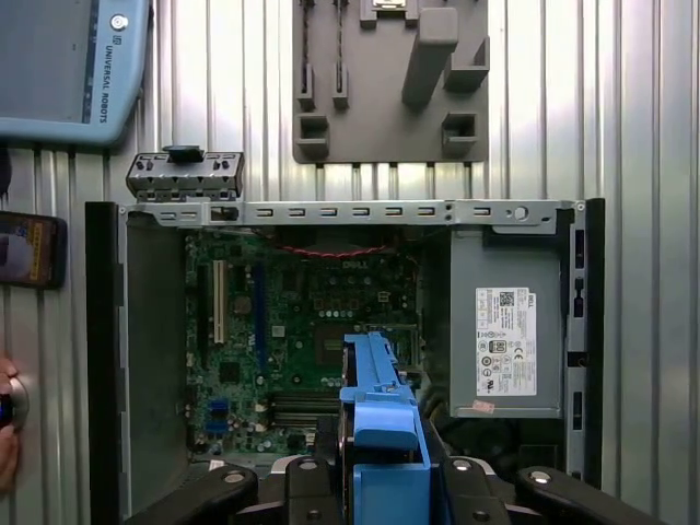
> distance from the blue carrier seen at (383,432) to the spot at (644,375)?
0.466 metres
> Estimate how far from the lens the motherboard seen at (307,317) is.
0.456 metres
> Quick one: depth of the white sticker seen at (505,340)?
0.308 metres
